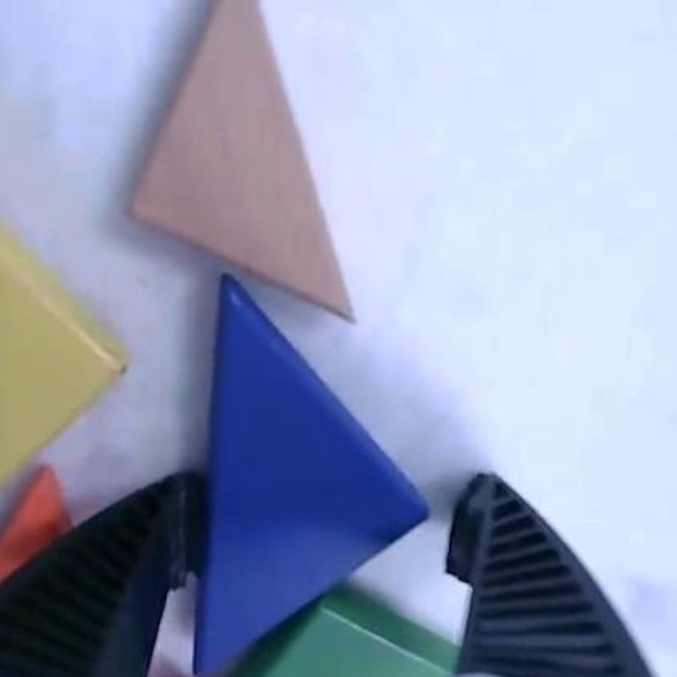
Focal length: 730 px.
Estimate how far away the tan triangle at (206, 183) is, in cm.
9.3
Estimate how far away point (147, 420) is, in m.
0.108
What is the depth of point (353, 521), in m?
0.110
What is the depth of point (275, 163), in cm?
9.1
